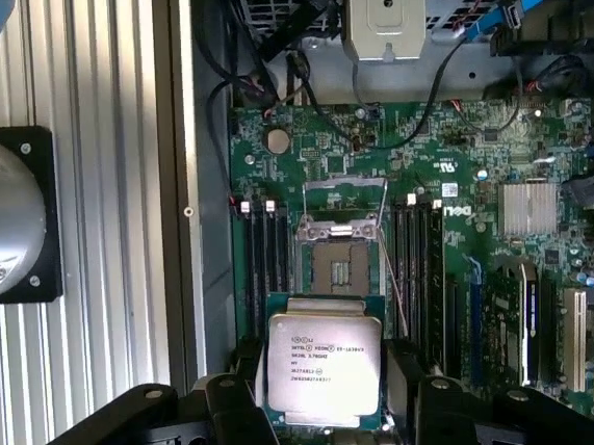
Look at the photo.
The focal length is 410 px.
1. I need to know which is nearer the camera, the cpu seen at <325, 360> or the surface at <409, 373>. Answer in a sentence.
Measured from the camera, the closer of the cpu seen at <325, 360> and the surface at <409, 373> is the surface at <409, 373>.
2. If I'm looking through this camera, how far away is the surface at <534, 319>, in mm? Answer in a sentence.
The camera sees the surface at <534, 319> at a depth of 282 mm.
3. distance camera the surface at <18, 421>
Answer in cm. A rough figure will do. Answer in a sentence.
The depth of the surface at <18, 421> is 38 cm.
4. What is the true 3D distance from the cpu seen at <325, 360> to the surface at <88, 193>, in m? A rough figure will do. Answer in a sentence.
The 3D distance between the cpu seen at <325, 360> and the surface at <88, 193> comes to 0.32 m.
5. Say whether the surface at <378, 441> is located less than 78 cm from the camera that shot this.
yes
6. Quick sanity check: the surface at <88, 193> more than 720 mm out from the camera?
no
